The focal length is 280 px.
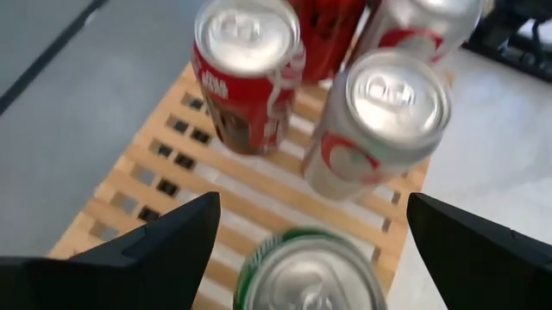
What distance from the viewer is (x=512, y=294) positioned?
0.06 meters

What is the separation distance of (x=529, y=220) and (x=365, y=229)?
1.203 feet

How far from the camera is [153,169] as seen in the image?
24.4 cm

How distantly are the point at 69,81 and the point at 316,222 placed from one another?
161.2cm

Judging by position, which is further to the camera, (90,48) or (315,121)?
(90,48)

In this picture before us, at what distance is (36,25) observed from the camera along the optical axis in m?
1.47

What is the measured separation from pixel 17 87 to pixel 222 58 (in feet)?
5.71

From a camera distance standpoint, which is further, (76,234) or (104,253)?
(76,234)

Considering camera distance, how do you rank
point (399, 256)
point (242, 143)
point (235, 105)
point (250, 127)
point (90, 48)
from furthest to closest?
point (90, 48)
point (399, 256)
point (242, 143)
point (250, 127)
point (235, 105)

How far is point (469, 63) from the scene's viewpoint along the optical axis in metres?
0.52

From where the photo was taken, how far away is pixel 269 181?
24.5cm

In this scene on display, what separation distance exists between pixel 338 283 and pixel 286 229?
5.11 inches

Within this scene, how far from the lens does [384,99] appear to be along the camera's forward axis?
138 mm

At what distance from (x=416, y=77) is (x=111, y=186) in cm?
24.2

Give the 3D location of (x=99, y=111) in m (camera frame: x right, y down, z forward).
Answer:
(-0.855, -0.222, 1.323)

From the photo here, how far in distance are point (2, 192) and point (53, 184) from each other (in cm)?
19.7

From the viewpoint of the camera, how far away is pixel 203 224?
8.9 centimetres

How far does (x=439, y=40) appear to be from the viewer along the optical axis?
169 millimetres

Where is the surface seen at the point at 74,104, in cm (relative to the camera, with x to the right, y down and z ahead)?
(-97.8, -25.6, 132.5)

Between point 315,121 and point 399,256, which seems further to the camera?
point 315,121

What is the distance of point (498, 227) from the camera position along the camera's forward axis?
0.238ft

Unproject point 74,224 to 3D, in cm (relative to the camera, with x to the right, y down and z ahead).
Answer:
(-16.6, 5.4, 22.5)

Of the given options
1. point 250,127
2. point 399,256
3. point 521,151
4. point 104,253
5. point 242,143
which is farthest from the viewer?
point 521,151
